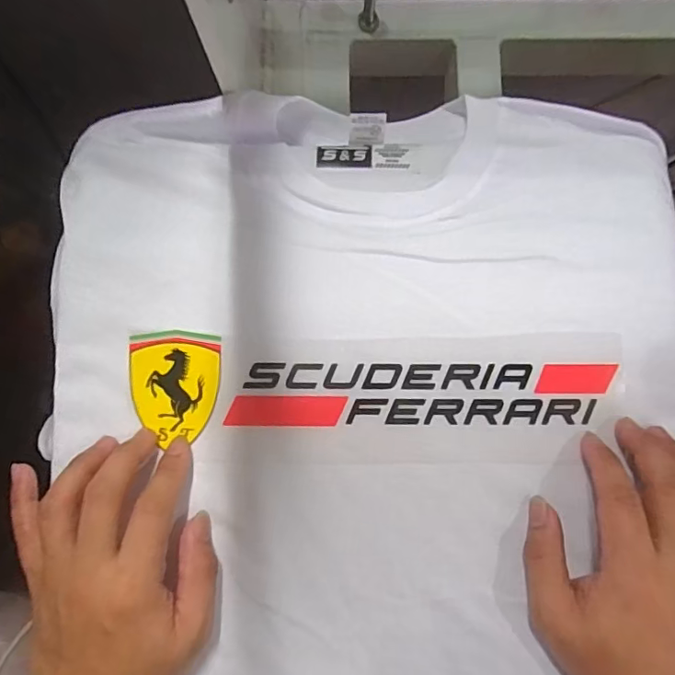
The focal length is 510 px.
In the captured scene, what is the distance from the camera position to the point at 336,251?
334mm

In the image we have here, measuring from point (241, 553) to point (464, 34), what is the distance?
0.487 metres

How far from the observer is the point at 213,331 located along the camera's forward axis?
0.331 metres

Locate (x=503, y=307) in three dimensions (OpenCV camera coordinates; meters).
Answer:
(0.108, -0.019, 0.332)

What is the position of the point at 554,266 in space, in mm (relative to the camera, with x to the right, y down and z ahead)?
(143, -47, 338)

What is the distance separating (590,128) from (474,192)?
3.96 inches

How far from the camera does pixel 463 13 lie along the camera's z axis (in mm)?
486

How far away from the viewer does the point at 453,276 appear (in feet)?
1.094

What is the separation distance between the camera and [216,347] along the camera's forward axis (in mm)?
329

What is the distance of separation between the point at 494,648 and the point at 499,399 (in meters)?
0.150

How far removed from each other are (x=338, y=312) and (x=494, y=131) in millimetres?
171

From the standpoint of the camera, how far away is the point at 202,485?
12.70 inches

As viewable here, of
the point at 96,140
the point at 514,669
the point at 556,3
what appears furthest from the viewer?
the point at 556,3

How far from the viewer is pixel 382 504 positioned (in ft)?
1.048

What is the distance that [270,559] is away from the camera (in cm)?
31.8

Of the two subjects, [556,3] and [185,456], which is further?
[556,3]

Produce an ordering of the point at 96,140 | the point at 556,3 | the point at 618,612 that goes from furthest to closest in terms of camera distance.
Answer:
the point at 556,3
the point at 96,140
the point at 618,612

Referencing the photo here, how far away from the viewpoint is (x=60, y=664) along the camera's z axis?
0.269m

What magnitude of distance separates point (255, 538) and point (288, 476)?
0.140 feet

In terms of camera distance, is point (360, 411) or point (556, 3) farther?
point (556, 3)

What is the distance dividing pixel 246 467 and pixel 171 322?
0.105 metres

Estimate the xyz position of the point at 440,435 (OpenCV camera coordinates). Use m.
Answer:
(0.065, 0.062, 0.323)
